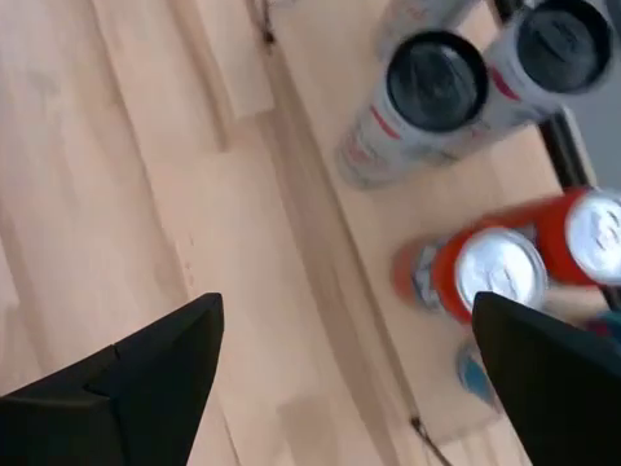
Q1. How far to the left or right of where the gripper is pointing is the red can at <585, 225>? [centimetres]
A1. right by 15.1 centimetres

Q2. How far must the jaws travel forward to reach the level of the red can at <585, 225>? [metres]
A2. 0.141 metres

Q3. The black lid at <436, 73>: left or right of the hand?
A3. right

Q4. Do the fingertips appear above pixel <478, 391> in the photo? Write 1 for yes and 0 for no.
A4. 1

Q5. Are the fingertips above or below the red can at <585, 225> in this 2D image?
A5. below

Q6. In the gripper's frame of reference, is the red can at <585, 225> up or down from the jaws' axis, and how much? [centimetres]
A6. down by 2.7 centimetres

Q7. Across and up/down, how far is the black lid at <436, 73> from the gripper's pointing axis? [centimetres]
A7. right by 5.0 centimetres, up by 5.9 centimetres

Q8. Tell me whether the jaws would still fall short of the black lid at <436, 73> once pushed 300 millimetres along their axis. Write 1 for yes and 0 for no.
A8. 0

